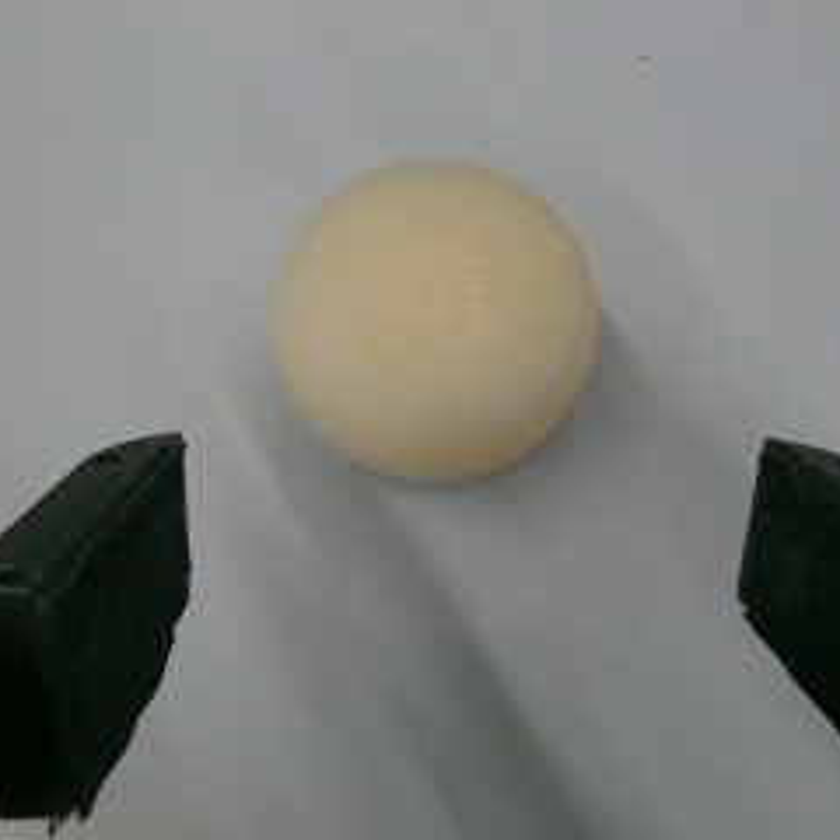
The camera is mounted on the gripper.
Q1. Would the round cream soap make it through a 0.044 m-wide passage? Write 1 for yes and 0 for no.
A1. 0

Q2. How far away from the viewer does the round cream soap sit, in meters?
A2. 0.14 m or so.

